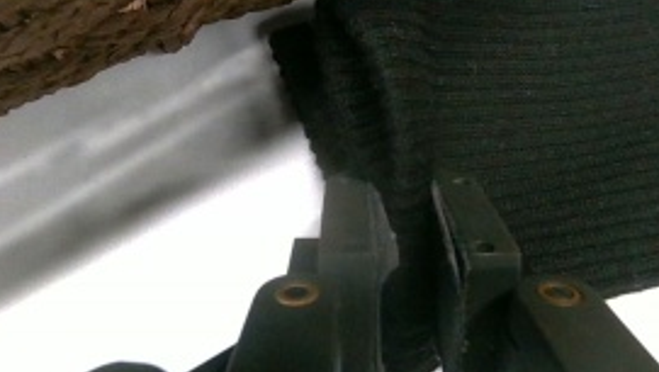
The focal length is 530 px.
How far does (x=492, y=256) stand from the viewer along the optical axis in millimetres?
72

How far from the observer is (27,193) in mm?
105

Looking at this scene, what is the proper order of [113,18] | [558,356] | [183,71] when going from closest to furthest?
[558,356] → [113,18] → [183,71]

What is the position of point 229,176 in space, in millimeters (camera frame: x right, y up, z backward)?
(-21, 2, -112)

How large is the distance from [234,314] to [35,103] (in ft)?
0.19

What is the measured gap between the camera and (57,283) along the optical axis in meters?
0.10

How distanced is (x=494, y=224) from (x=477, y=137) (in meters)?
0.03

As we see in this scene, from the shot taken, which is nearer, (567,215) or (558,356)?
(558,356)

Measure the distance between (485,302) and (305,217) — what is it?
0.156ft

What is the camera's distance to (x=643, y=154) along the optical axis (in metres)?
0.11

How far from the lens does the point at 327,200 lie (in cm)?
8.6

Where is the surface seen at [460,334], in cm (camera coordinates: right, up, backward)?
(1.9, -2.1, -7.5)

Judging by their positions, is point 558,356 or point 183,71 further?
point 183,71

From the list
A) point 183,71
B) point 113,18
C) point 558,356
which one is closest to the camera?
point 558,356

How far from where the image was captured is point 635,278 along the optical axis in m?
0.10

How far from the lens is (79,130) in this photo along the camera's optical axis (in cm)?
10.8

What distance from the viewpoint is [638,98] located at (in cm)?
11.5

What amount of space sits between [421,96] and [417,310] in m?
0.04

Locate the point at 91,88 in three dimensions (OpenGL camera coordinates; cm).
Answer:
(-4.9, 2.0, -10.9)

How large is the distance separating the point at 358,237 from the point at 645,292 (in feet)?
0.24

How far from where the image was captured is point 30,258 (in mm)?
103

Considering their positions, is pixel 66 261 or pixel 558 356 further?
pixel 66 261
